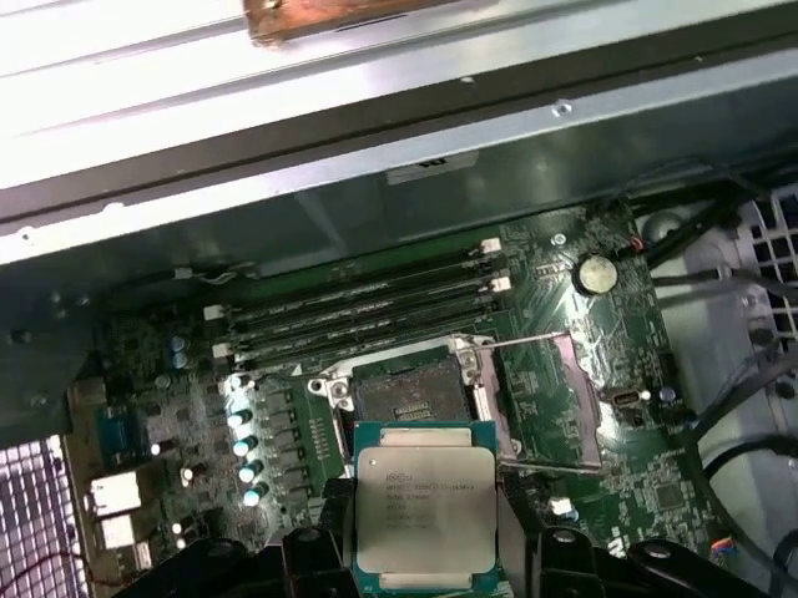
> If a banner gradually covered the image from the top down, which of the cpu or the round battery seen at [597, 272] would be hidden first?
the round battery
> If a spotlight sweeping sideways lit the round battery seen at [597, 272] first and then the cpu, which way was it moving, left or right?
left
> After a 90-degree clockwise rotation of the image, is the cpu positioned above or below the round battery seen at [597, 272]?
above
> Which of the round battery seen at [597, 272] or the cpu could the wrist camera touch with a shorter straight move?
the cpu
